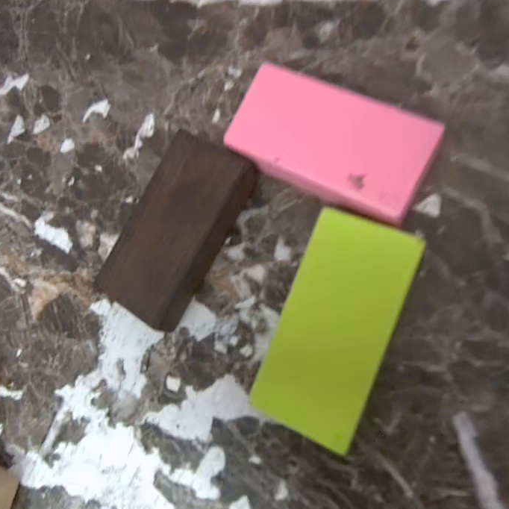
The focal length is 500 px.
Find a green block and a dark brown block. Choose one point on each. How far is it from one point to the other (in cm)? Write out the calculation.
Green block: at (363, 258), depth ~ 14.4 cm
Dark brown block: at (199, 186), depth ~ 16.6 cm
Offset across the image ~ 5.1 cm
Depth offset = 16.6 - 14.4 = 2.2 cm
Distance = sqrt(offset across the image**2 + depth offset**2) = sqrt(5.1**2 + 2.2**2) = 5.6 cm
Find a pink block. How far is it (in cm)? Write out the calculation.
Location: (329, 139)
Opposite edges: (238, 111), (422, 177)
Size in pixels = sqrt((422 - 238)**2 + (177 - 111)**2) = 195 px
Actual size ~ 6.0 cm
Distance from the camera = focal length * actual size / size in pixels = 500 * 6.0 / 195 = 15.4 cm
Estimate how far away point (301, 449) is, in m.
0.154
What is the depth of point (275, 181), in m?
0.173
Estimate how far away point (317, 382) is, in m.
0.142
